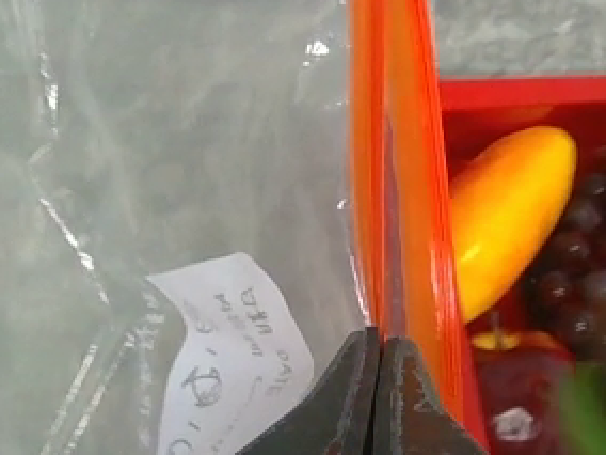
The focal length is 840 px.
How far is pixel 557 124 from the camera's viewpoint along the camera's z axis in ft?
1.314

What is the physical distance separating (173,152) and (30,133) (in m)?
0.057

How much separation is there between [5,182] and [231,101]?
10.3 cm

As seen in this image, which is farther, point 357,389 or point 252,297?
point 252,297

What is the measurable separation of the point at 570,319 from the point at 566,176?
0.234 feet

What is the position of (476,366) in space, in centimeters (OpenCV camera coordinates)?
(7.7, 6.1, 35.9)

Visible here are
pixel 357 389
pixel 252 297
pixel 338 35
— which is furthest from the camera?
pixel 338 35

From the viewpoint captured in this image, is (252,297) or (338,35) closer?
(252,297)

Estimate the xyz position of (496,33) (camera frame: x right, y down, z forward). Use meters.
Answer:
(0.109, -0.109, 0.464)

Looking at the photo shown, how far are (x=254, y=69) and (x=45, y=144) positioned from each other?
10.0 centimetres

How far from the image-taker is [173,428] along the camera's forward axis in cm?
35.3

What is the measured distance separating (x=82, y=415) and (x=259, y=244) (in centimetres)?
10.4

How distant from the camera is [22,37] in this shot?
1.165ft

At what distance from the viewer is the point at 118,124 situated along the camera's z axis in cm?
36.6

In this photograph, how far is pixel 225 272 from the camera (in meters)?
0.375

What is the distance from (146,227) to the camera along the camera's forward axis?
1.194 ft

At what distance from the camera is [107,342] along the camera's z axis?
0.350 metres

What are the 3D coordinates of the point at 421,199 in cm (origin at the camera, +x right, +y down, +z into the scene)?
(2.2, -0.5, 15.6)

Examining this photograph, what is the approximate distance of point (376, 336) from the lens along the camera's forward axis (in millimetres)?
144

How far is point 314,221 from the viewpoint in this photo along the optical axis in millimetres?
397

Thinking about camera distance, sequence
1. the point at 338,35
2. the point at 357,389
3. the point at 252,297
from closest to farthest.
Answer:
the point at 357,389, the point at 252,297, the point at 338,35
